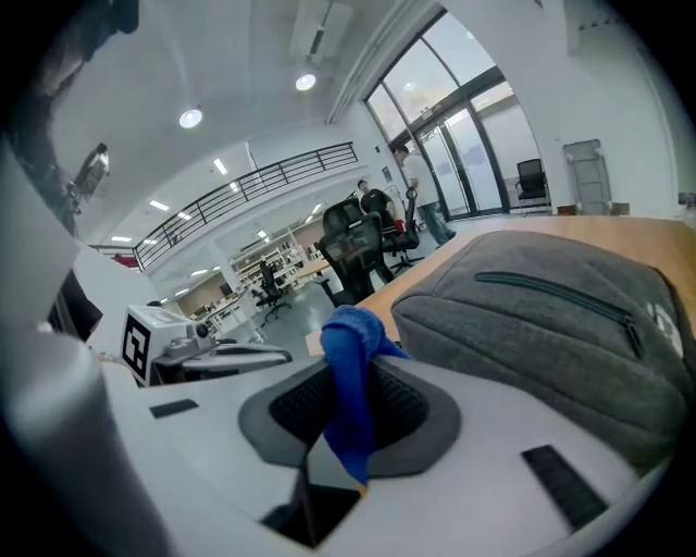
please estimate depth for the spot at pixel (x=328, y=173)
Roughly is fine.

4.7 m

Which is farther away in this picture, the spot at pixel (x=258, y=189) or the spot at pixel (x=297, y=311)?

the spot at pixel (x=258, y=189)

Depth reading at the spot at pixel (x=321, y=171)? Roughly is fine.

4.8 m

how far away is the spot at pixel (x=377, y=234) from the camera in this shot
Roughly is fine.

1.2 m

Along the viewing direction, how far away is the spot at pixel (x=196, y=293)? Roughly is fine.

5.4 m

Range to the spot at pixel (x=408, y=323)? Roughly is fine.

0.2 m

